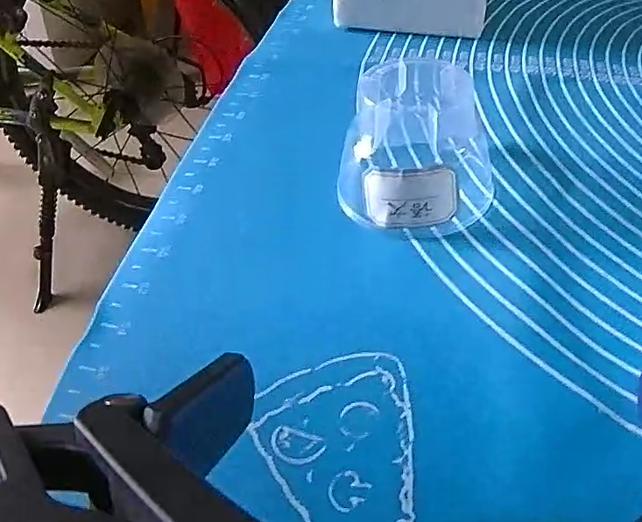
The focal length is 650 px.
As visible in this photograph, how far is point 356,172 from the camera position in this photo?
9.39 inches

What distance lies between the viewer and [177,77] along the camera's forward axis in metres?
0.775

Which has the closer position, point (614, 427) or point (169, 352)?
point (614, 427)

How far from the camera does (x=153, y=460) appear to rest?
0.087 m

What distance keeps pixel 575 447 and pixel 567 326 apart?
0.046 meters

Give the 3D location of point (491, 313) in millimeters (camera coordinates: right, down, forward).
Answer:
(55, 17, 207)

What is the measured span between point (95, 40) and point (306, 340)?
68.5 cm

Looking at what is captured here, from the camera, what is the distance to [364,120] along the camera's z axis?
228 mm

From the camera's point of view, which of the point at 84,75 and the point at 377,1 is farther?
the point at 84,75

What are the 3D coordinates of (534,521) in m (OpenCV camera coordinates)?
(0.053, 0.069, 0.155)

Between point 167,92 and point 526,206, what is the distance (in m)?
0.633

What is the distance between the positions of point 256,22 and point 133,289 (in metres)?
0.466

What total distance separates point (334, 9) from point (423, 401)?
0.842 ft

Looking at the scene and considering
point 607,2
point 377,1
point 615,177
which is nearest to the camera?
point 615,177

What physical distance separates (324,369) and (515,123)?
0.507 feet

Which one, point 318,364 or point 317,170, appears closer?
point 318,364

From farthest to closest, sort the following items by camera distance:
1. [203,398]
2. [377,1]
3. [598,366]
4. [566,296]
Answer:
[377,1] > [566,296] > [598,366] > [203,398]

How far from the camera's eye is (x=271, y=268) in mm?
233

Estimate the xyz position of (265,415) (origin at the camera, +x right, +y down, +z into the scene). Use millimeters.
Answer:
(-17, 45, 190)

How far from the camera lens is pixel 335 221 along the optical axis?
0.811 feet

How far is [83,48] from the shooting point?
76.5 centimetres

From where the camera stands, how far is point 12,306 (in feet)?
2.927

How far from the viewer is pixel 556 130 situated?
278mm
